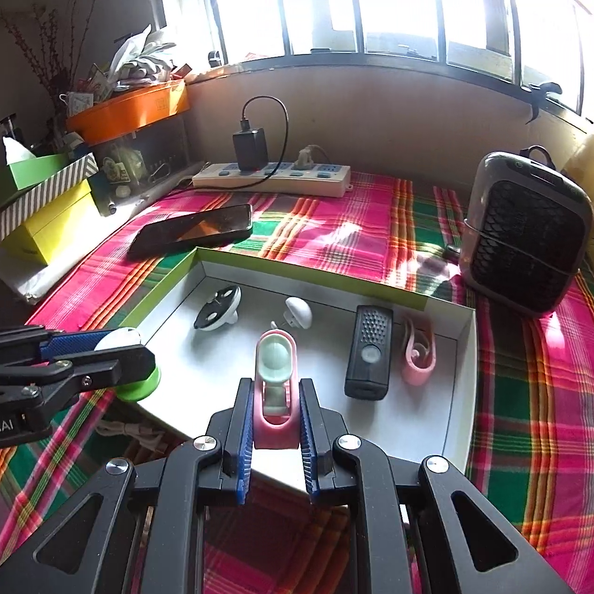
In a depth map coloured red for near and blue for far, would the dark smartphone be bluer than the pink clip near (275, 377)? yes
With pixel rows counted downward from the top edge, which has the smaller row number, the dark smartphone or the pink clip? the dark smartphone
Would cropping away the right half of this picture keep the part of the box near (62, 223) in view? yes
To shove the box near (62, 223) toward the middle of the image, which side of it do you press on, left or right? left
